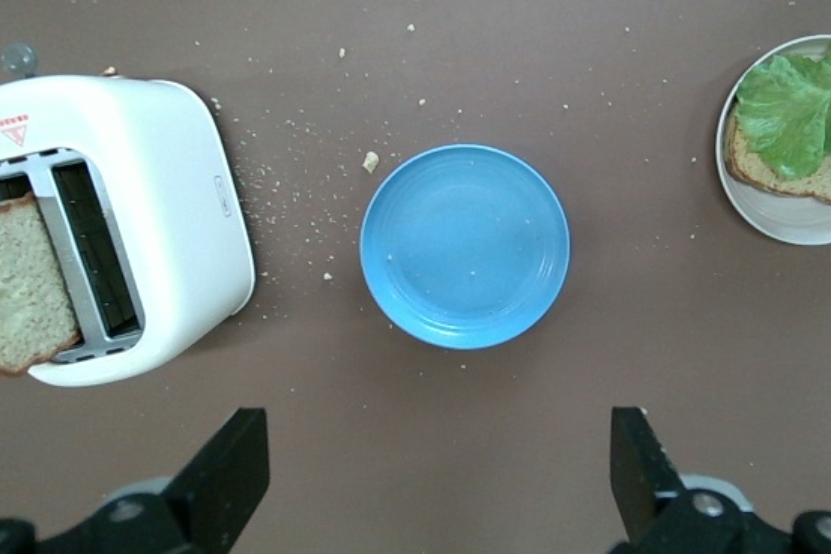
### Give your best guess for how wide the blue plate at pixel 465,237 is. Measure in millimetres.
197mm

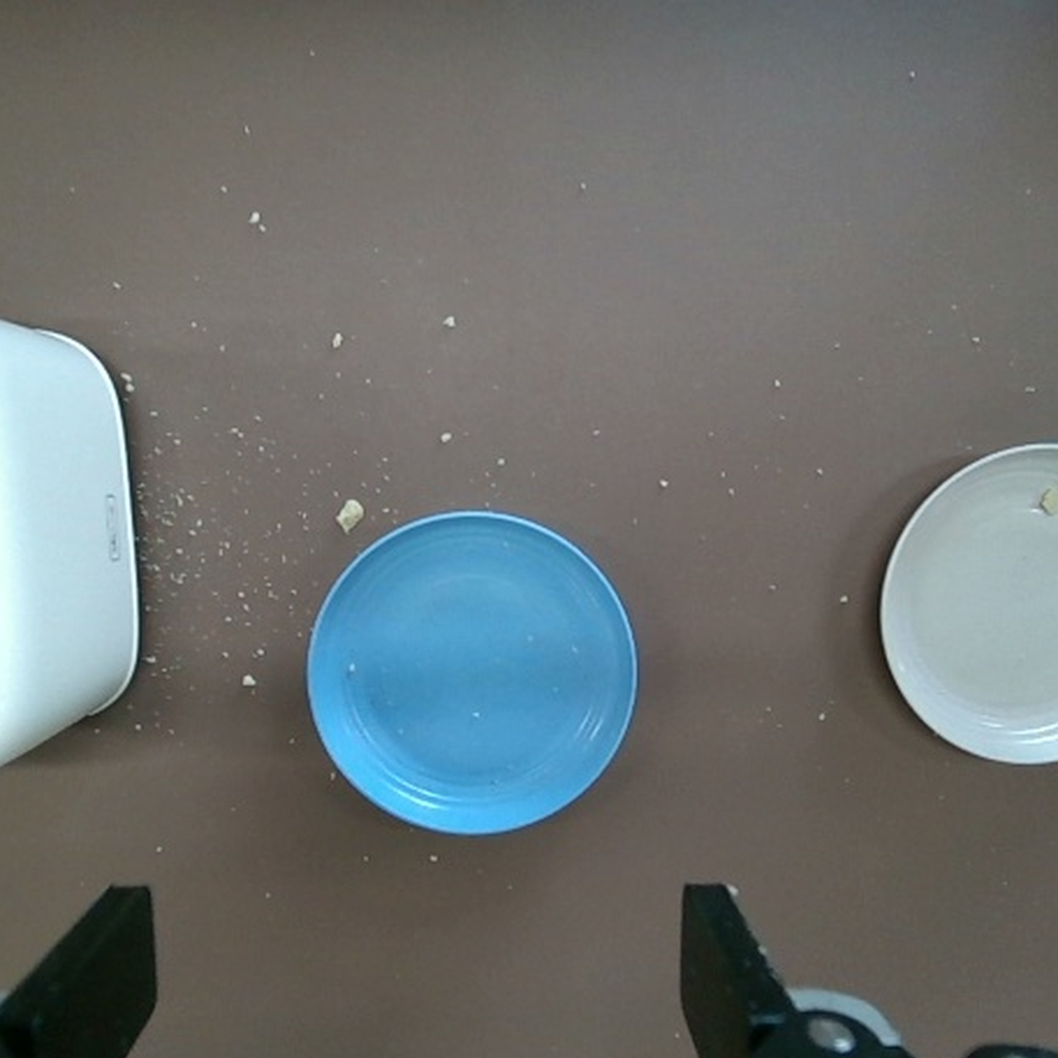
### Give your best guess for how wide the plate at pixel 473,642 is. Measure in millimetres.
197mm

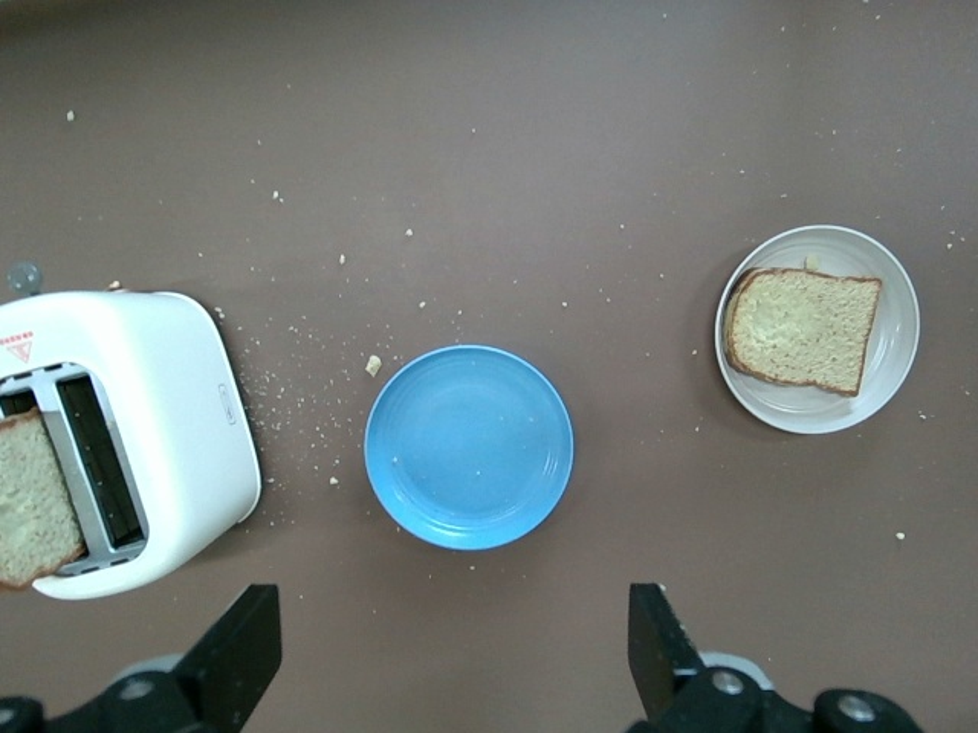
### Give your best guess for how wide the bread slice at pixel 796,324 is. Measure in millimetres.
137mm

